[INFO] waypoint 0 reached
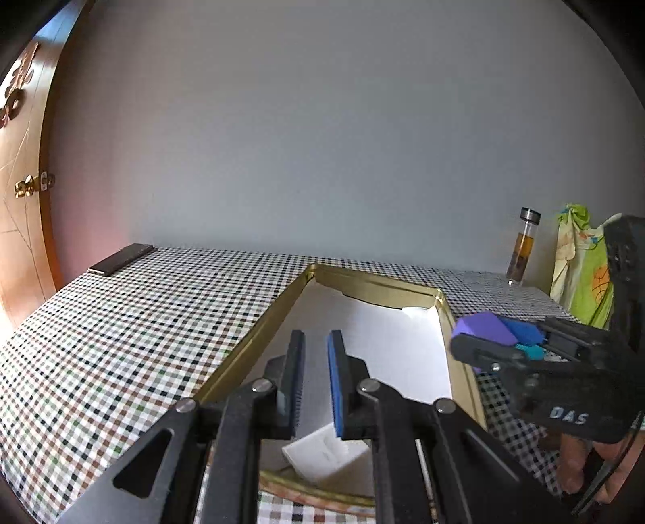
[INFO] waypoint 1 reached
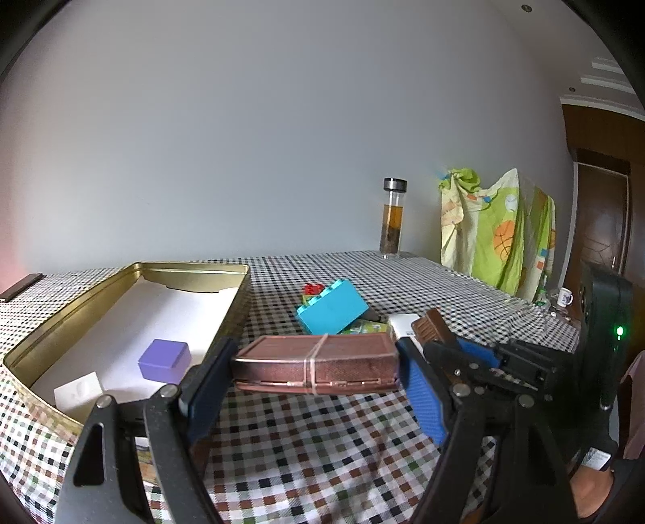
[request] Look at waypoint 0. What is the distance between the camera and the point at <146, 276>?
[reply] 14.2 inches
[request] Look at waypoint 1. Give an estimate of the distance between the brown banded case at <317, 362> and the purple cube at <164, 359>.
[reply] 5.8 inches
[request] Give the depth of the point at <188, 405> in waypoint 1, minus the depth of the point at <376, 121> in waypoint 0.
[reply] -14.5 inches
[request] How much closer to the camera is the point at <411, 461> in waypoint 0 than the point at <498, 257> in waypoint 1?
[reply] 25.5 inches
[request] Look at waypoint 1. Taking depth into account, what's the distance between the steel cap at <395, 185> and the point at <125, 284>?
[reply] 24.4 inches
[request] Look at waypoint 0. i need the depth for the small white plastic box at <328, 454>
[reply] 4.9 inches
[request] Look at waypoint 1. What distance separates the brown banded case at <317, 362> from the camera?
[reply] 3.6 inches
